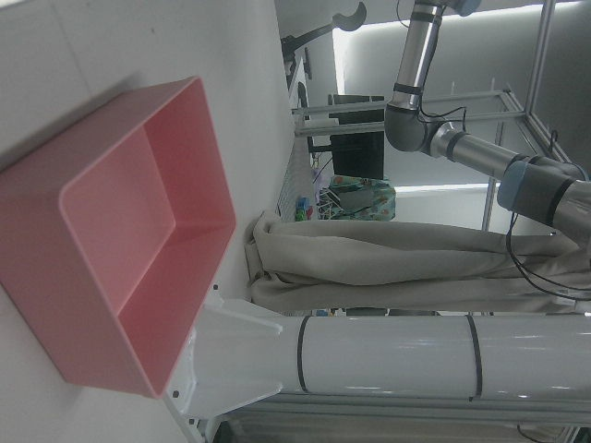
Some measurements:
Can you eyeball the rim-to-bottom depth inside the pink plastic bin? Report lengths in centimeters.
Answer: 9.9
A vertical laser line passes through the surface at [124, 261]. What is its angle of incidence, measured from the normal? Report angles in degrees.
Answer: 0
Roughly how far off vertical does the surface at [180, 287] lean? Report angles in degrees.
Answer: 3
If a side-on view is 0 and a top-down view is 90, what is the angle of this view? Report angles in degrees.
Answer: 11
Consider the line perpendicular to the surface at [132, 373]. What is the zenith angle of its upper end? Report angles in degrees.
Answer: 85
